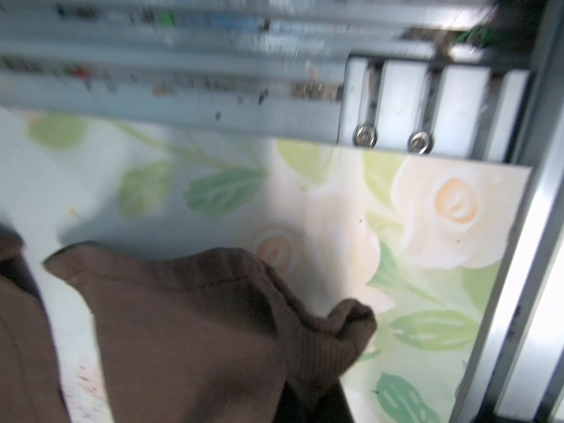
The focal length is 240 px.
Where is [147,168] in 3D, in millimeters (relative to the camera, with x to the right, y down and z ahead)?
(-73, -22, 141)

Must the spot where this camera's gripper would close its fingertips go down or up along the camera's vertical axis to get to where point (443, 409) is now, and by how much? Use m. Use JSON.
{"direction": "down", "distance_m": 0.061}

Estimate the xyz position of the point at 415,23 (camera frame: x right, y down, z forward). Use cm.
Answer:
(8.0, -10.4, 13.6)

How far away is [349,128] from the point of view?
0.13m

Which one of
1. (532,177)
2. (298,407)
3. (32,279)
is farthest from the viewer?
(32,279)

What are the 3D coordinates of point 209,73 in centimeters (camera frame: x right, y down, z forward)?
(-4.0, -7.3, 14.2)

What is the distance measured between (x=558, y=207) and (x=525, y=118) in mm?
44

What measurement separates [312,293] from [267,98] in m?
0.11

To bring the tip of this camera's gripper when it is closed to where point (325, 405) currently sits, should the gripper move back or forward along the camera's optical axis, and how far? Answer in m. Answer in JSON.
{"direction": "back", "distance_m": 0.030}

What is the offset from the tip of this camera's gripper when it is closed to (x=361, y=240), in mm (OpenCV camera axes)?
(34, -38, 29)

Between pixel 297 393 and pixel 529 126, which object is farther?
pixel 529 126

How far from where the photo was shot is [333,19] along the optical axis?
14.6cm

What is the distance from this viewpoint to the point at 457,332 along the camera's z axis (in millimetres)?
121

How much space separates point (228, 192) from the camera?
13.3 centimetres

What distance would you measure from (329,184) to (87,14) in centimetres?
20.1

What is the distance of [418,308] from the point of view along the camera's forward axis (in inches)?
4.85

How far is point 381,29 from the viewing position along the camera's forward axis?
0.14 metres

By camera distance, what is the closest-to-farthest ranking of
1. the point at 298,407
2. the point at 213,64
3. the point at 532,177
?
the point at 298,407
the point at 532,177
the point at 213,64

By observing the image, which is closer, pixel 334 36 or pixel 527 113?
pixel 527 113

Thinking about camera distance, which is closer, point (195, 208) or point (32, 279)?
point (195, 208)

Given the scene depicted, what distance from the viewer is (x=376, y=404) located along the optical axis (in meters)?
0.14

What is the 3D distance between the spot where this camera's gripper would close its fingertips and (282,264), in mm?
49

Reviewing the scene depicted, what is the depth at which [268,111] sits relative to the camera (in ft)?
0.45

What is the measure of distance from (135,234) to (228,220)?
0.06 m

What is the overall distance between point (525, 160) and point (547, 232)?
0.114 feet

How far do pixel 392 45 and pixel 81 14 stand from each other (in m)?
0.21

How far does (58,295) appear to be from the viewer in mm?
176
